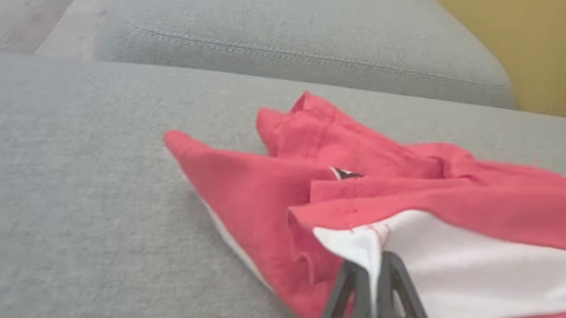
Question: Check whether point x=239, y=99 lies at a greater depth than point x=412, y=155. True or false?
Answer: True.

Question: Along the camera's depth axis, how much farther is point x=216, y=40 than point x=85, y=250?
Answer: 12.8 in.

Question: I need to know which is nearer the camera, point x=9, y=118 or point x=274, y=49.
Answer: Point x=9, y=118.

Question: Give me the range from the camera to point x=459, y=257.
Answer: 4.6 in.

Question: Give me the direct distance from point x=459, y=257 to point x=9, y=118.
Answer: 9.3 in.

